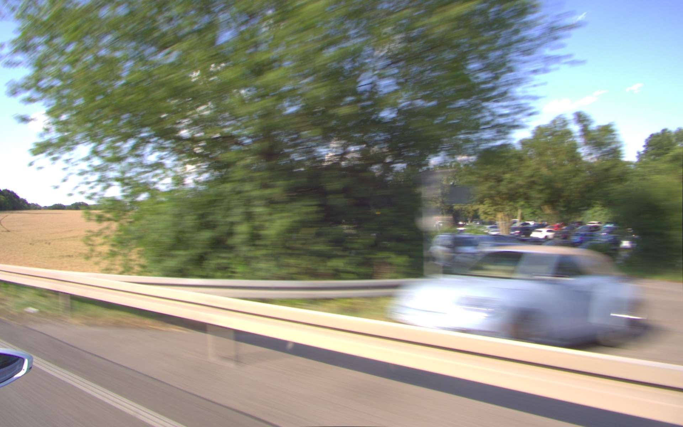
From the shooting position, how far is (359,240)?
32.0 ft

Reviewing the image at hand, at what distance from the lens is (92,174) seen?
446 inches

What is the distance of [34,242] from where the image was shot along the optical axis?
44.3 m

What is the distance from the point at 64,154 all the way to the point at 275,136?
27.7 feet

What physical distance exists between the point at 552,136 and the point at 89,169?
29.3 m

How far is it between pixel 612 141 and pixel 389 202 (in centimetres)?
2406

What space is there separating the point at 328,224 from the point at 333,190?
110cm

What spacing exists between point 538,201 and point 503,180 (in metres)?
3.55

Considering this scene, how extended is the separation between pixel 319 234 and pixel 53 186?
29.7ft

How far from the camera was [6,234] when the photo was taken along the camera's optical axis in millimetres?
51007

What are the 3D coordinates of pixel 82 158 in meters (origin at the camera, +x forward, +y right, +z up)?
(11.73, -8.73, 1.99)

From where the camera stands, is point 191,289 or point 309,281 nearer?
point 191,289

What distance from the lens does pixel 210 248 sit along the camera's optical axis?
326 inches

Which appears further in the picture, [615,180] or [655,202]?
[615,180]

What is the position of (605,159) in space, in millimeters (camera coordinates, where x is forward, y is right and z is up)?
(25292, 19101, 4222)

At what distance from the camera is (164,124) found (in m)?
7.17

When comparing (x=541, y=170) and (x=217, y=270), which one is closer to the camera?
(x=217, y=270)

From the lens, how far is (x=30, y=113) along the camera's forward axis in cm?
717

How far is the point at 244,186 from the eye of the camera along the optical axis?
26.6 ft

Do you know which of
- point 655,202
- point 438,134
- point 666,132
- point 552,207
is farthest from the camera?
point 666,132

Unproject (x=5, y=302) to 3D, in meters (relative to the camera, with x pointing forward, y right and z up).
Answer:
(7.07, -6.81, -1.61)

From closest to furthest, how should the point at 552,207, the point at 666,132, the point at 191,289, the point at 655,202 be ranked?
the point at 191,289
the point at 655,202
the point at 552,207
the point at 666,132

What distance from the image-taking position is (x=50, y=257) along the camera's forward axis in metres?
30.8
